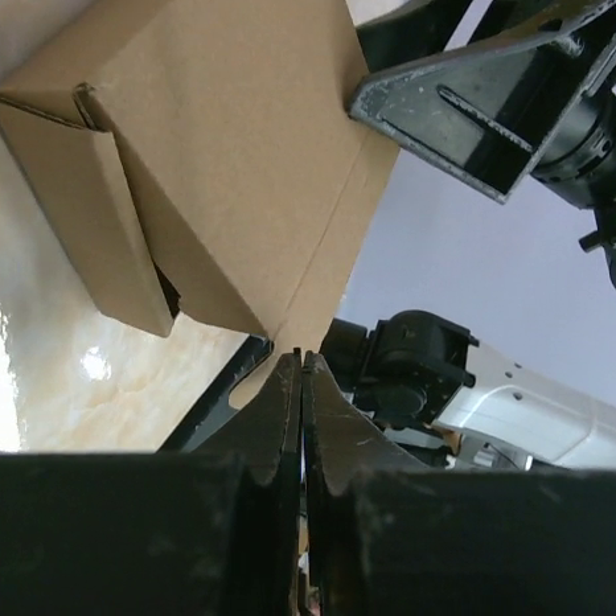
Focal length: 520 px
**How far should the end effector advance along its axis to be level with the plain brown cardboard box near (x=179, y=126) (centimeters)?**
approximately 2.7 centimeters

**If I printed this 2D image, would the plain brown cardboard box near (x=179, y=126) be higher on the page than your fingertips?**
yes

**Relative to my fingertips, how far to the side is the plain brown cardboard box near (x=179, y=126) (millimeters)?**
29 millimeters to the left

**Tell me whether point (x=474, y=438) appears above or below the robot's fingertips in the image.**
below

